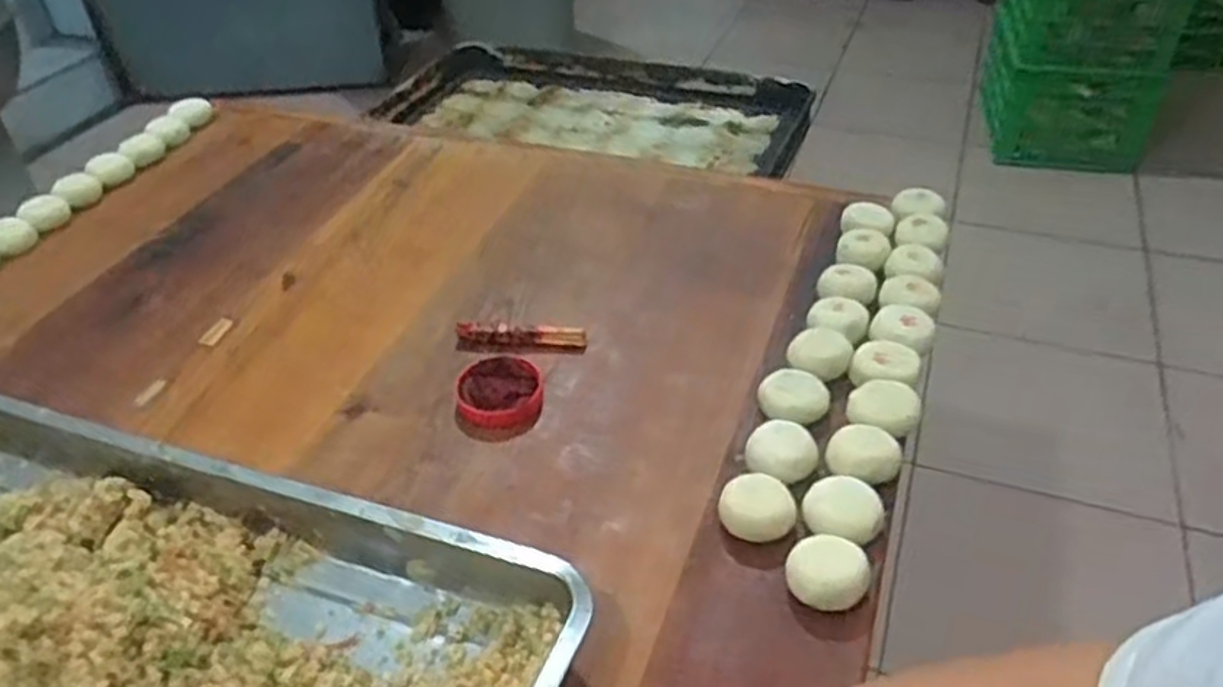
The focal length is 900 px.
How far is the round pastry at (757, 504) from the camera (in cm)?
60.2
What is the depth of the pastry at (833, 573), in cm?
56.6
